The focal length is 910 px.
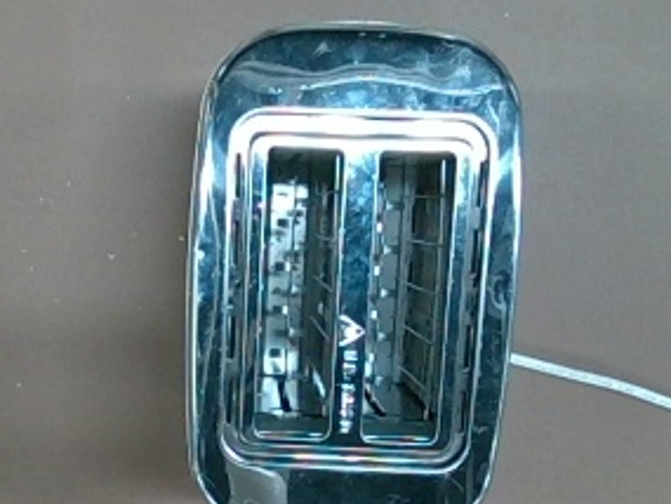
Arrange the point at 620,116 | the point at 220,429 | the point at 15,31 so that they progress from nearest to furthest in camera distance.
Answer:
the point at 220,429
the point at 15,31
the point at 620,116

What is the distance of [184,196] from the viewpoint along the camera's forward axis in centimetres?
60.5

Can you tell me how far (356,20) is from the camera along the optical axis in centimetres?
61.1

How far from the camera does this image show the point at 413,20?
2.018 ft

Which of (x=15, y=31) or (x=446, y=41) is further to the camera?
(x=15, y=31)

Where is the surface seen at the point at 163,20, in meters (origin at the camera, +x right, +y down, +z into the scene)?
(-0.113, -0.150, 0.599)

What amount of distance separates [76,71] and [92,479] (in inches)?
10.86

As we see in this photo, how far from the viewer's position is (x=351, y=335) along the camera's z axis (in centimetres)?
44.2

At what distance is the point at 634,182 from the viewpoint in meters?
0.63

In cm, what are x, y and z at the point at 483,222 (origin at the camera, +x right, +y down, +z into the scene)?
(6.7, -1.3, 44.2)

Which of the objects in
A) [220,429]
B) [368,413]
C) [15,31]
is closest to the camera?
[220,429]

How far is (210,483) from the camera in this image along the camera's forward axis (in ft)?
1.44

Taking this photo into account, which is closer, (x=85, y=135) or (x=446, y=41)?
(x=446, y=41)

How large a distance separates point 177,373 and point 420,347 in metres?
0.19

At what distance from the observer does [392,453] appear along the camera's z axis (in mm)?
444

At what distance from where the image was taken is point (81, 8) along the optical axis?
593mm

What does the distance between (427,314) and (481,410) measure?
59 mm

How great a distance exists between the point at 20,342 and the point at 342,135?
11.62 inches

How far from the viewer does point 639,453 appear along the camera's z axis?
642 mm

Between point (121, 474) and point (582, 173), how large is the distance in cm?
36.8

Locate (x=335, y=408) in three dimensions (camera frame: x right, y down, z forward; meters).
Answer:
(-0.001, 0.076, 0.444)

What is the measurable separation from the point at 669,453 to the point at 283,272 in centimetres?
33.2

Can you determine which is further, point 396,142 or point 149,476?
point 149,476
